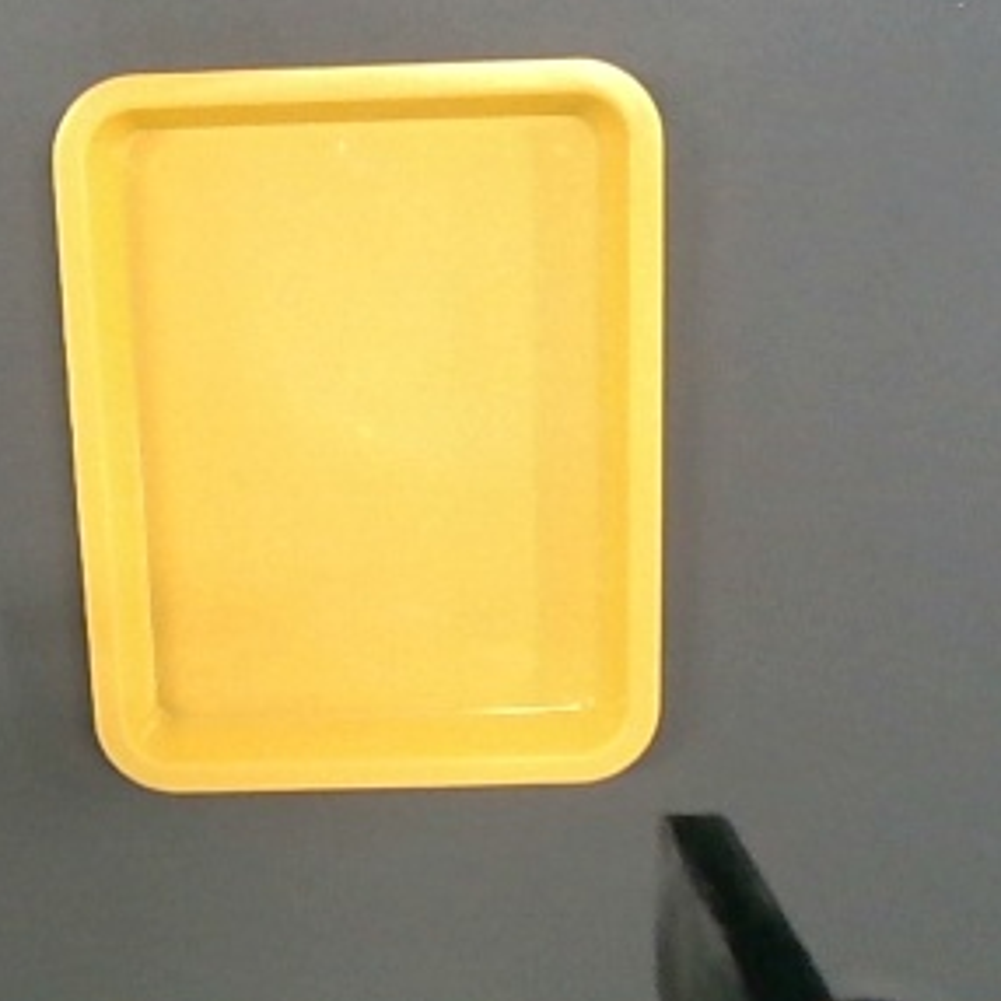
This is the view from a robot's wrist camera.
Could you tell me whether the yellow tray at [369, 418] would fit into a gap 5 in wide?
no
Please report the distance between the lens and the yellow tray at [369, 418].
about 0.636 m
